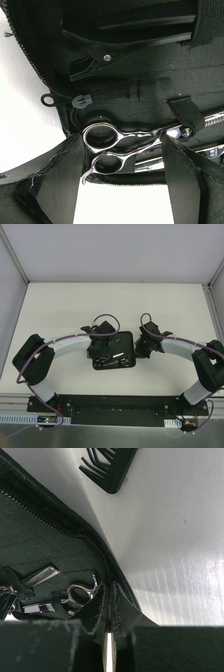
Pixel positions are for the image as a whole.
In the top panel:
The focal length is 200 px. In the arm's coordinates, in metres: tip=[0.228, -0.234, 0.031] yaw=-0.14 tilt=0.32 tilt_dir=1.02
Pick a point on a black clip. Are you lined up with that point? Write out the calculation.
Black clip: pixel (112, 51)
Spot straight below the gripper: (121, 137)
Gap right in the picture ≈ -0.006 m
Gap up in the picture ≈ 0.070 m
Picture right, in the arm's axes = (cos(yaw), sin(yaw)) = (cos(-0.14), sin(-0.14)) = (0.990, -0.140)
Picture up, in the arm's axes = (-sin(yaw), cos(yaw)) = (0.140, 0.990)
Move = gap right · picture right + gap up · picture up = -0.006 · (0.990, -0.140) + 0.070 · (0.140, 0.990) = (0.004, 0.070) m
New position = tip + move = (0.228, -0.234) + (0.004, 0.070) = (0.232, -0.164) m
Distance to move = √(0.004² + 0.070²) = 0.070 m
Lined up (within 0.02 m)? 0.070 ≥ 0.02, so no
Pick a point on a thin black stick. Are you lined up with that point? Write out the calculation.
Thin black stick: pixel (145, 21)
Spot straight below the gripper: (121, 137)
Gap right in the picture ≈ 0.010 m
Gap up in the picture ≈ 0.084 m
Picture right, in the arm's axes = (cos(yaw), sin(yaw)) = (cos(-0.14), sin(-0.14)) = (0.990, -0.140)
Picture up, in the arm's axes = (-sin(yaw), cos(yaw)) = (0.140, 0.990)
Move = gap right · picture right + gap up · picture up = 0.010 · (0.990, -0.140) + 0.084 · (0.140, 0.990) = (0.022, 0.082) m
New position = tip + move = (0.228, -0.234) + (0.022, 0.082) = (0.250, -0.152) m
Distance to move = √(0.022² + 0.082²) = 0.085 m
Lined up (within 0.02 m)? 0.085 ≥ 0.02, so no
